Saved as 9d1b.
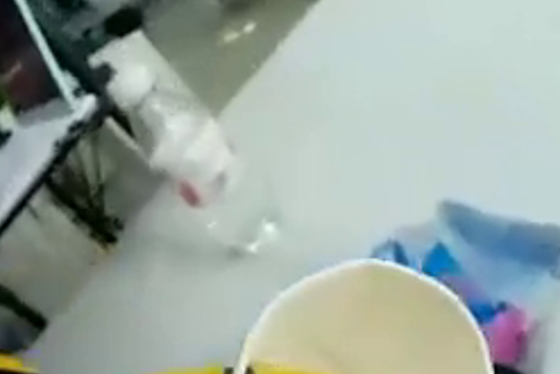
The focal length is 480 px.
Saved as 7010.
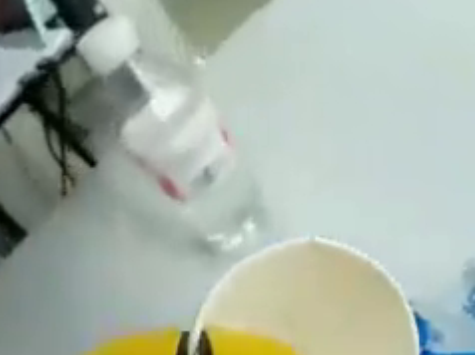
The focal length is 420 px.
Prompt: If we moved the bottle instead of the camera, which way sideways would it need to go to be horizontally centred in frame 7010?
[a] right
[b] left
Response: a

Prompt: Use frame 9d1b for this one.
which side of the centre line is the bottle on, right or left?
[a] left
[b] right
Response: a

